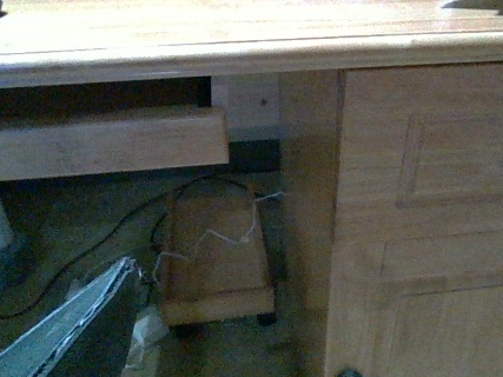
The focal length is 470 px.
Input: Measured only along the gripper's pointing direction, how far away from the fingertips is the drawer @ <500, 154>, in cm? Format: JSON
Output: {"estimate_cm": 33.1}
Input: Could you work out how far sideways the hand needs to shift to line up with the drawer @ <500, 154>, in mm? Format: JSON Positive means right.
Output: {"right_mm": 199}
